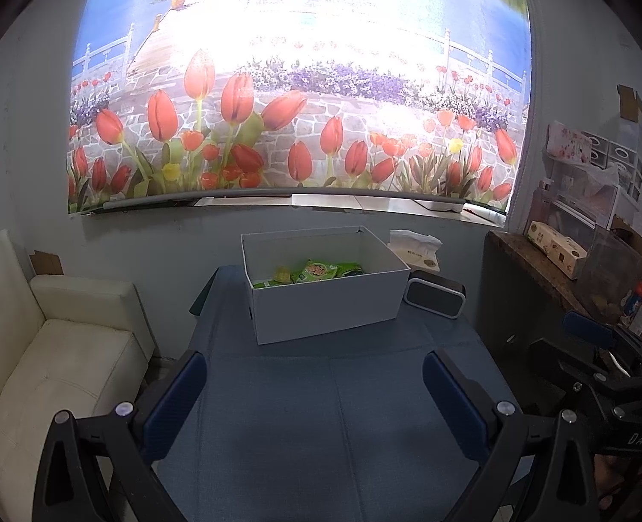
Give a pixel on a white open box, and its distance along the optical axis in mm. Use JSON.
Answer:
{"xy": [326, 308], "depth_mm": 436}

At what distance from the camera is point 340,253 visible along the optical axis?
0.64 metres

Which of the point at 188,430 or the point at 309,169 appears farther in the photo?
the point at 309,169

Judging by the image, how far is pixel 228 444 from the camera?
10.45 inches

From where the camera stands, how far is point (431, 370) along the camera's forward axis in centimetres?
9.9

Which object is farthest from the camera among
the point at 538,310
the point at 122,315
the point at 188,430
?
the point at 538,310

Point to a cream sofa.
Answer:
[51, 364]

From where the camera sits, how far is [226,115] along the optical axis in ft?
1.73

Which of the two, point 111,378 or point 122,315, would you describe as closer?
point 111,378

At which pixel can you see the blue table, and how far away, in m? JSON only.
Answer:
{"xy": [321, 429], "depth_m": 0.303}

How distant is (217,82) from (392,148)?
1.546 ft

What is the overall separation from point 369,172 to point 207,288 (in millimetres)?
547

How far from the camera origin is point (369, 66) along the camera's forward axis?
1.676 ft

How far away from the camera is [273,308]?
39.6cm

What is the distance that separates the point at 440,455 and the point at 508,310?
101.6 cm

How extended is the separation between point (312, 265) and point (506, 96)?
82.1cm

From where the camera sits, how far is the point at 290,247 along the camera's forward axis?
58.2cm

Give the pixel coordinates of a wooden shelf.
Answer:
[544, 271]

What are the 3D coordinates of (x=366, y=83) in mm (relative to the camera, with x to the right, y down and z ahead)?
(113, -436, 535)

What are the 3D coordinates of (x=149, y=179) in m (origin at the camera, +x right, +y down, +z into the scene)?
(-0.442, -0.217, 0.557)

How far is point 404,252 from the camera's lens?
0.60 m
